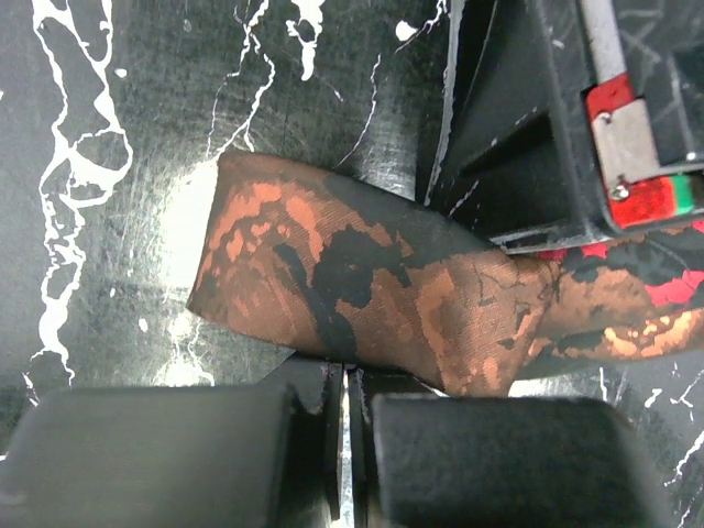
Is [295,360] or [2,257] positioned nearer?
[295,360]

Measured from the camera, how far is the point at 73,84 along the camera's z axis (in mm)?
136

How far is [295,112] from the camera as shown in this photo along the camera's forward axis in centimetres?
14.1

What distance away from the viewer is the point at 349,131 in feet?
0.47

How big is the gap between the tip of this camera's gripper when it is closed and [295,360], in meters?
0.05

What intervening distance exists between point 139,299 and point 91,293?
0.02 metres

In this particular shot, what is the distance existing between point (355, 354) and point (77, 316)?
0.359 feet

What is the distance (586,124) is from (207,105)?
11.7 cm

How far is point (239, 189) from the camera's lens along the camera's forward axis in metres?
0.10

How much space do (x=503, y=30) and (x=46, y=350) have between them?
0.563 ft

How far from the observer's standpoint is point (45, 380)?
15.1 centimetres

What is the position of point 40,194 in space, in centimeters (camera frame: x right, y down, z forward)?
(-10.4, -2.5, 14.1)

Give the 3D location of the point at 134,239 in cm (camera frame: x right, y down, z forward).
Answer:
(-7.4, -1.0, 14.5)

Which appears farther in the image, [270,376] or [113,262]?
[113,262]

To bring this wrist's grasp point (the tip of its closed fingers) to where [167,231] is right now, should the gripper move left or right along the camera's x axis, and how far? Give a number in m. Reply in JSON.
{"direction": "left", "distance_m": 0.061}

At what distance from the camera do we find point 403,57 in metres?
0.14

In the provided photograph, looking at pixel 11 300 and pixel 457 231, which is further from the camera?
pixel 11 300

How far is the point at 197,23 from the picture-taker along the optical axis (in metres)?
0.14

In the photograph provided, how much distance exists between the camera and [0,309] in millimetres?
146

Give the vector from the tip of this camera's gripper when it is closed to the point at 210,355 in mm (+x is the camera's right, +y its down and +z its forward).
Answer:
(-49, 12, 4)

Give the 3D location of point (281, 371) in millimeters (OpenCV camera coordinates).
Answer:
(-16, 23, 94)

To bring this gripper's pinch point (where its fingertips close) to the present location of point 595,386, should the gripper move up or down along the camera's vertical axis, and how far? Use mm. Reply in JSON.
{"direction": "down", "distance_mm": 26}

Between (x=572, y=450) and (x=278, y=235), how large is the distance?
0.244 feet

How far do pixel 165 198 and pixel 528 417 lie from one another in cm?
13.9

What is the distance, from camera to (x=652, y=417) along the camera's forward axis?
0.03m
